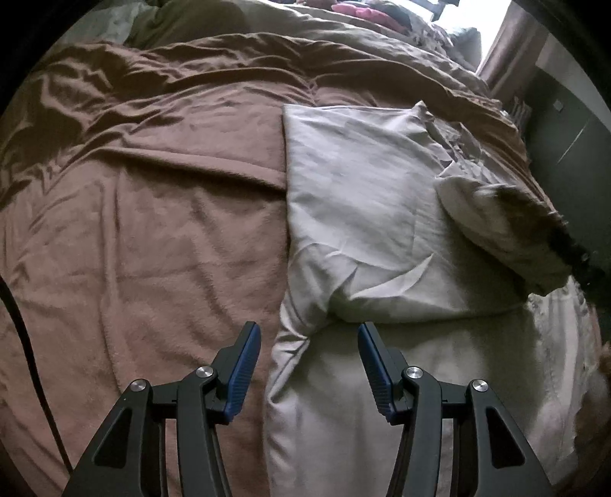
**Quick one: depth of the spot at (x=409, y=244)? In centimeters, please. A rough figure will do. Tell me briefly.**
Roughly 18 centimetres from the viewpoint.

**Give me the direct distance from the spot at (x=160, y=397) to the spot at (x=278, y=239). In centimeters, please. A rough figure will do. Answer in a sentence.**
My estimate is 13 centimetres.

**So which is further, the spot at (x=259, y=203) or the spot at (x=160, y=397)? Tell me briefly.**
the spot at (x=259, y=203)

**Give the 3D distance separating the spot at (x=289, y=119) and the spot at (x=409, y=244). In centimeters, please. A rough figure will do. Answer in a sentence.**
I get 20 centimetres.

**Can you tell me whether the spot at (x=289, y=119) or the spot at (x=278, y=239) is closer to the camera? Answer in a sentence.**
That's the spot at (x=278, y=239).

